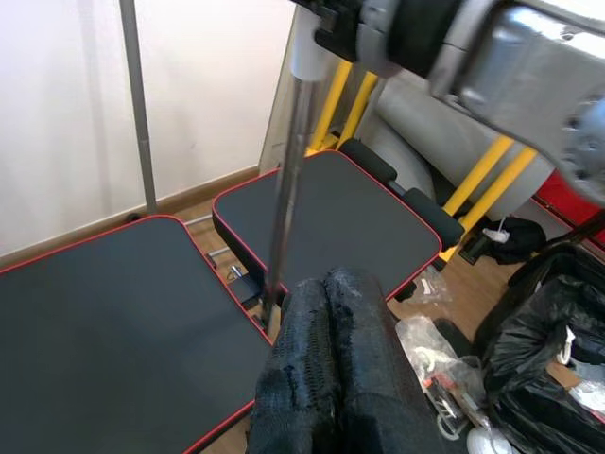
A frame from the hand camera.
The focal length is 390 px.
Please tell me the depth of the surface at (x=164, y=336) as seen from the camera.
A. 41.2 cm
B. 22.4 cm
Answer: A
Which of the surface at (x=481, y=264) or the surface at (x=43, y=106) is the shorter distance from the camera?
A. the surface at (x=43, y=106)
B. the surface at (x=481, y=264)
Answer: A
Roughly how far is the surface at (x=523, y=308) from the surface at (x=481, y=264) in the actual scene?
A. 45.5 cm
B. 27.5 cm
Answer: A
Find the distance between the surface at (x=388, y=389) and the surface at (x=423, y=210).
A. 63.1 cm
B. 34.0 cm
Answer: A
